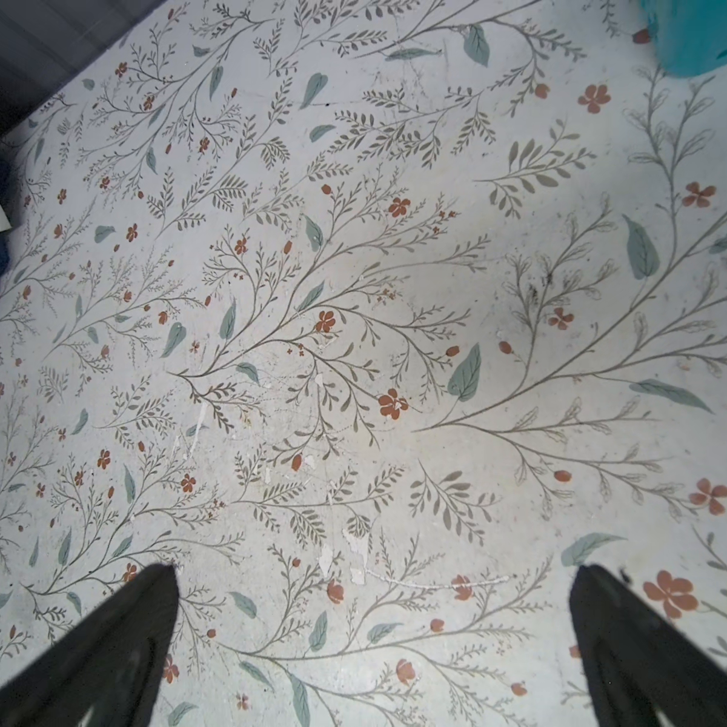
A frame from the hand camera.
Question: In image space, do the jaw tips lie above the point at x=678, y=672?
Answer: Yes.

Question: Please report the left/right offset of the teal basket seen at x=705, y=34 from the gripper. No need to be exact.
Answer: 15 cm right or so.

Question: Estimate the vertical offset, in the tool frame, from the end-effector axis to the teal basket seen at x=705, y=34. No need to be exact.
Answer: Go 13 cm up.

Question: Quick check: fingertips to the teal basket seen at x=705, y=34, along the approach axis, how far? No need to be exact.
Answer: Approximately 16 cm.

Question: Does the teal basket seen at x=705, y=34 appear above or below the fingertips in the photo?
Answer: The teal basket seen at x=705, y=34 appears above the fingertips in the photo.

